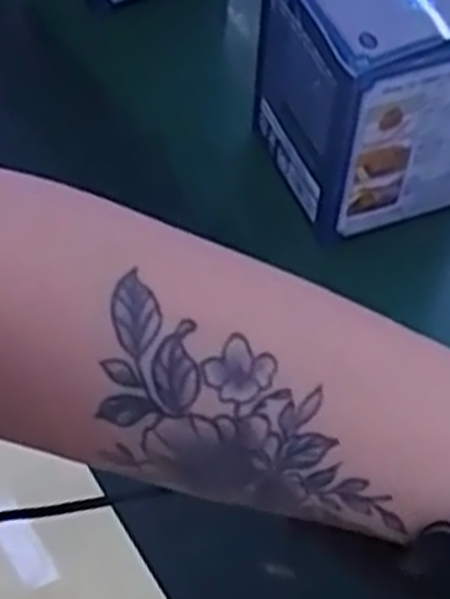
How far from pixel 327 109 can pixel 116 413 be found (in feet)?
0.695

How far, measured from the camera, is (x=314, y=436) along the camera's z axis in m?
0.223

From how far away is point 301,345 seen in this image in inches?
8.82

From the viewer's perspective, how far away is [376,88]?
0.385 m

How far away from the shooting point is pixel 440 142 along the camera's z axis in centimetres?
42.5

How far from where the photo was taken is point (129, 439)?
0.741 feet

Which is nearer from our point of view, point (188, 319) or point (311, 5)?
point (188, 319)

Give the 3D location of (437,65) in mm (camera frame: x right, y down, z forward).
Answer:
(81, -87, 389)

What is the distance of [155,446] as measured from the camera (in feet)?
0.743

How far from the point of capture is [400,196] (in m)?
0.441

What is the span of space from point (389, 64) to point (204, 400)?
207 mm

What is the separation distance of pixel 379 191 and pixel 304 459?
22.9 cm

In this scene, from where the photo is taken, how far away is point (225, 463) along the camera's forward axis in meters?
0.226

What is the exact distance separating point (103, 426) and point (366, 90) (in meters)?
0.207

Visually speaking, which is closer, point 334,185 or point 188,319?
point 188,319

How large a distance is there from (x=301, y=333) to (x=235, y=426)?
1.03 inches

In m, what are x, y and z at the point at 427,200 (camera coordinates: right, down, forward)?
(0.091, -0.043, 0.451)

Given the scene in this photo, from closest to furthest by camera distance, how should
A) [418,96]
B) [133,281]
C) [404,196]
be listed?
[133,281]
[418,96]
[404,196]

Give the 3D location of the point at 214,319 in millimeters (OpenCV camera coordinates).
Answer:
(-2, 5, 222)

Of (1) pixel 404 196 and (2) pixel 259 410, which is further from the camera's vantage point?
(1) pixel 404 196

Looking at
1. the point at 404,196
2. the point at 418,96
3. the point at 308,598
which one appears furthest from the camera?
the point at 404,196

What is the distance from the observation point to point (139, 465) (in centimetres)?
23.1
